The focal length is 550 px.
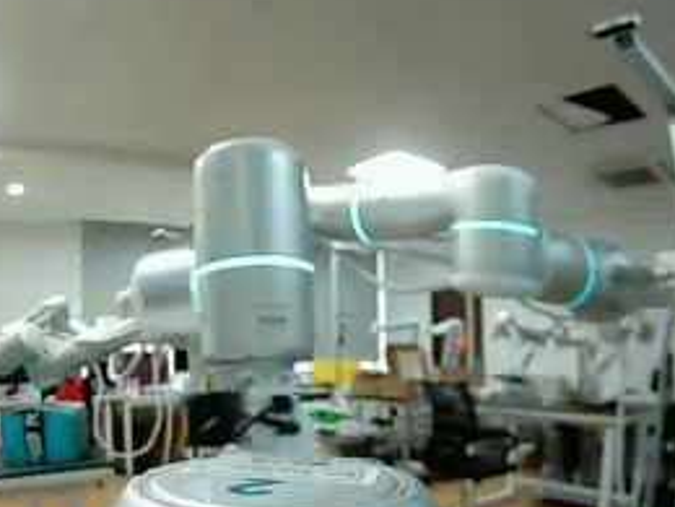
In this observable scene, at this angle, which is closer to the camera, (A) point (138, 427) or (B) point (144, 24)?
(B) point (144, 24)

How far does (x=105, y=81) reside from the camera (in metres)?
2.904

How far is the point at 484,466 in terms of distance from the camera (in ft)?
9.783

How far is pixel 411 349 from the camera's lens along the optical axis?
4438 millimetres

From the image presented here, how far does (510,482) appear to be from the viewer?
142.18 inches

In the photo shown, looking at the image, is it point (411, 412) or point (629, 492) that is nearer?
point (629, 492)

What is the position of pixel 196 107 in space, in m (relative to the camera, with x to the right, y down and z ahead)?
(-0.865, -0.962, 3.369)

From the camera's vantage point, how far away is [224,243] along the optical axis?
0.428m

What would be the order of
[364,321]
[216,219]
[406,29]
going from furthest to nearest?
1. [364,321]
2. [406,29]
3. [216,219]

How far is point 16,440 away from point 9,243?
3.753 m

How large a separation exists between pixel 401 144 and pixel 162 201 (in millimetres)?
2167

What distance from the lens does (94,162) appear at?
3798mm

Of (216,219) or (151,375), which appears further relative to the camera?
(151,375)

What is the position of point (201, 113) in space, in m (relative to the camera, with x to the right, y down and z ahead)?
(-0.850, -0.943, 3.442)

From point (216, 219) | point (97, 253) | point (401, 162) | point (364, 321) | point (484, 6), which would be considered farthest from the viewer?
point (364, 321)

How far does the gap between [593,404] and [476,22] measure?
2297mm

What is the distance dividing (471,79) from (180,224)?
330.4 cm

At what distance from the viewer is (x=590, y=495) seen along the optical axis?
298.9 centimetres

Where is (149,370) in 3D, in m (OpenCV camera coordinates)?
(-1.719, 1.029, 4.737)

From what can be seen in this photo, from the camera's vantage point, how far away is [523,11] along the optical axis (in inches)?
92.10

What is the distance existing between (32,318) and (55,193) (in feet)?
7.806

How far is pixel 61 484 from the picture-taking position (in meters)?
1.295

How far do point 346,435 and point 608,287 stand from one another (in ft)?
5.197
